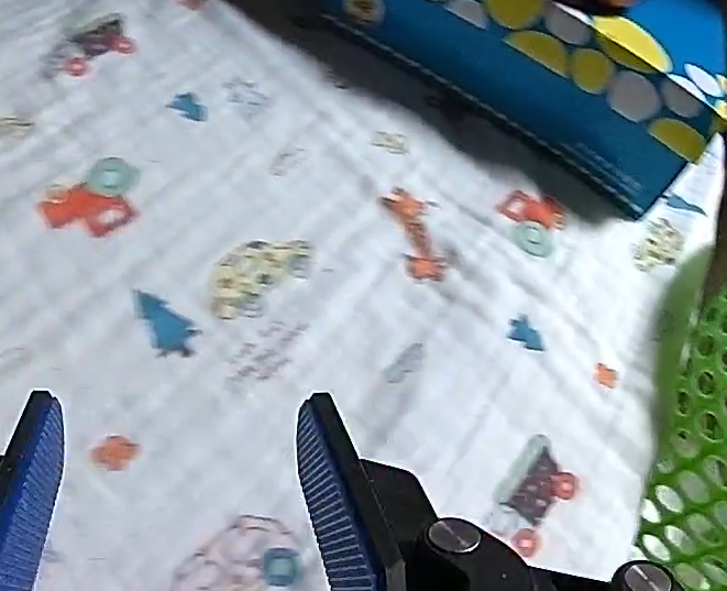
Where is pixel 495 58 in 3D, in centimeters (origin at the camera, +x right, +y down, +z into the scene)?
(7.2, -11.7, 32.9)

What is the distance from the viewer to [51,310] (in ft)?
0.732

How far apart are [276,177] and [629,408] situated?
7.41 inches

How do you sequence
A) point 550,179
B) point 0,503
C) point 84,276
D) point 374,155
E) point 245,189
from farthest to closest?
1. point 550,179
2. point 374,155
3. point 245,189
4. point 84,276
5. point 0,503

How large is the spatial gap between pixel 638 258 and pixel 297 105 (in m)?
0.195

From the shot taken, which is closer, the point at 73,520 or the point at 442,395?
the point at 73,520

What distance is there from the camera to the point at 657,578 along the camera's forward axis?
79 mm

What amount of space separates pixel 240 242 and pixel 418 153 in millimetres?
111

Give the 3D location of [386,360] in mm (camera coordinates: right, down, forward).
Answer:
(9, 25, 261)

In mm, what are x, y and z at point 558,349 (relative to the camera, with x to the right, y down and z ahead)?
(86, 24, 289)

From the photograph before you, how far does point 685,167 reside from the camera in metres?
0.321

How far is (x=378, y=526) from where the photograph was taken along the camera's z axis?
8.6 centimetres

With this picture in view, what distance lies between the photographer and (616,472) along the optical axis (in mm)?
266

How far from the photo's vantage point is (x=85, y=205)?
9.89 inches

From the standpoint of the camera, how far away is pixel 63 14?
30.6cm

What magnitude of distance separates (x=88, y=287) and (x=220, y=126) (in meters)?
0.106

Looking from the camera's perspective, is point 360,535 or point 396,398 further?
point 396,398

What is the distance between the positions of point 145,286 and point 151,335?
21mm

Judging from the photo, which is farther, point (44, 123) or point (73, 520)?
point (44, 123)

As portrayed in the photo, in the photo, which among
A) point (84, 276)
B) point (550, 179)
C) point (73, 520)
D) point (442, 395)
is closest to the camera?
point (73, 520)

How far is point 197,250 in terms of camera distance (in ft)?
0.848

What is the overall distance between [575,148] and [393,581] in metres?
0.313

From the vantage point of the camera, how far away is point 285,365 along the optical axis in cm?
24.5
